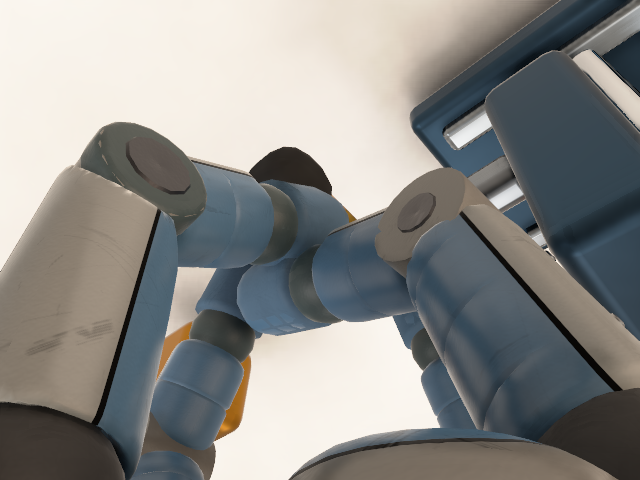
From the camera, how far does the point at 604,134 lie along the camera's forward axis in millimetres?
128

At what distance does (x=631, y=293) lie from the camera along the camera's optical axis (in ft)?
0.406

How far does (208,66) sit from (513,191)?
151 mm

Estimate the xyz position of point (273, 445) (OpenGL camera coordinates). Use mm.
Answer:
(-38, -170, -440)

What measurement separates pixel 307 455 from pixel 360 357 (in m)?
0.135

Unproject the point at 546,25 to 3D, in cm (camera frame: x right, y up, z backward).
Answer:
(8.6, 8.1, -20.1)

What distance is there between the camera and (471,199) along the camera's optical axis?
0.293ft

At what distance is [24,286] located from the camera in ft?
0.205

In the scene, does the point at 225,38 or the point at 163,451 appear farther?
the point at 225,38

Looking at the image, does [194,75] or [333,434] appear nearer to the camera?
[194,75]

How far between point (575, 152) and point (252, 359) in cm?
28.5

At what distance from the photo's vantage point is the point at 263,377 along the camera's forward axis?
0.384m

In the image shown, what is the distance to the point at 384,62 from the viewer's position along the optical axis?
0.782 feet

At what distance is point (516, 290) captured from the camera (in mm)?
68

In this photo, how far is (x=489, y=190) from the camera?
162 mm

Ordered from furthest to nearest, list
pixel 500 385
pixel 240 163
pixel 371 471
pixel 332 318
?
pixel 240 163 → pixel 332 318 → pixel 500 385 → pixel 371 471

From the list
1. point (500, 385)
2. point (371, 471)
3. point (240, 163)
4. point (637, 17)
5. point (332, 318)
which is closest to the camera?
point (371, 471)

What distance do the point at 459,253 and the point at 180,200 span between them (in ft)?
0.150

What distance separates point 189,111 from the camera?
257 millimetres

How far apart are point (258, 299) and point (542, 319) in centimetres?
8.1

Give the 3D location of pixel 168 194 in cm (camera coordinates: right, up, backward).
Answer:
(-2.5, 0.7, -8.7)

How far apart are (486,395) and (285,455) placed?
422mm

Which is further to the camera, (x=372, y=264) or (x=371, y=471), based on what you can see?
(x=372, y=264)
